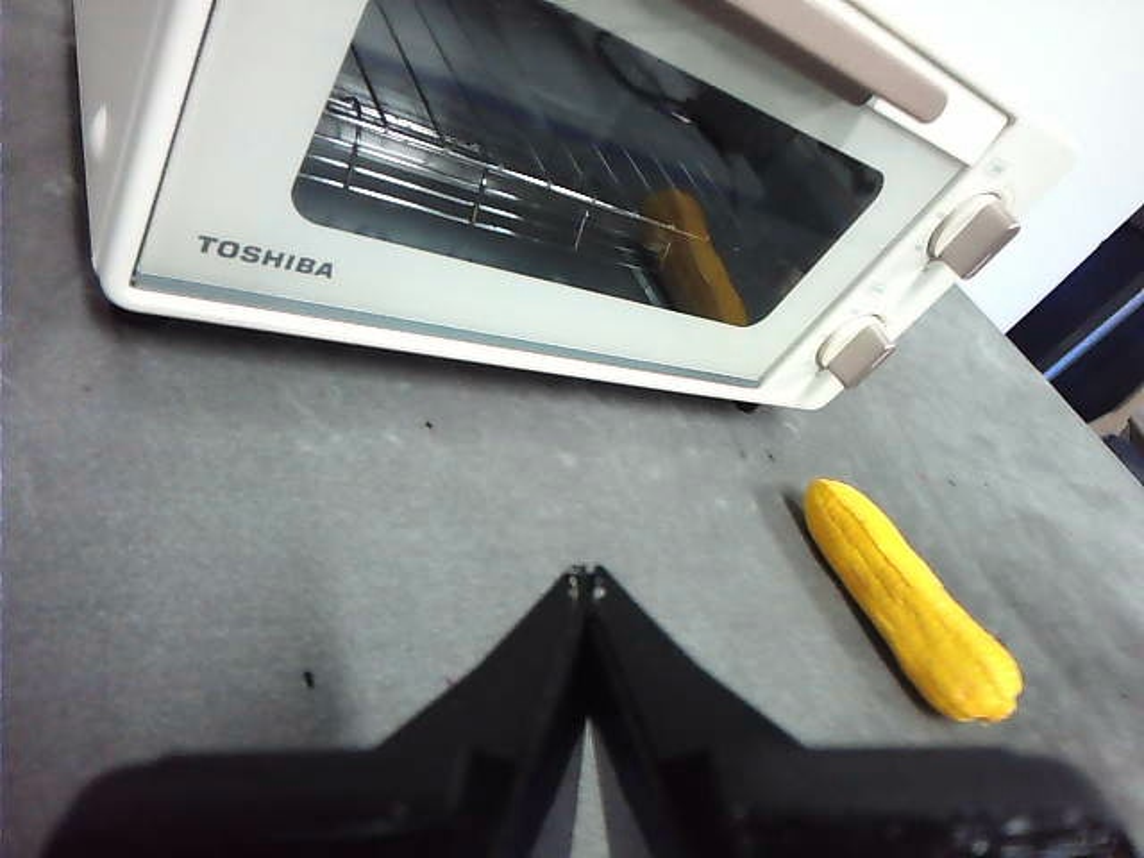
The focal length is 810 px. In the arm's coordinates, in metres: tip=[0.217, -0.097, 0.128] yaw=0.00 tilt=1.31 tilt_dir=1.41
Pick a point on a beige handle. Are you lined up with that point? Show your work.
Beige handle: pixel (805, 34)
Spot straight below the gripper: below the image
Error right in the image ~ 0.029 m
Error up in the image ~ 0.171 m
Image right, in the arm's axes = (cos(yaw), sin(yaw)) = (cos(0.00), sin(0.00)) = (1.000, 0.000)
Image up, in the arm's axes = (-sin(yaw), cos(yaw)) = (0.000, 1.000)
Move = error right * image right + error up * image up = 0.029 * (1.000, 0.000) + 0.171 * (0.000, 1.000) = (0.029, 0.171) m
Target = tip + move = (0.217, -0.097) + (0.029, 0.171) = (0.246, 0.074) m
Length of the move = sqrt(0.029**2 + 0.171**2) = 0.173 m
Lined up (within 0.02 m)? 0.173 >= 0.02, so no
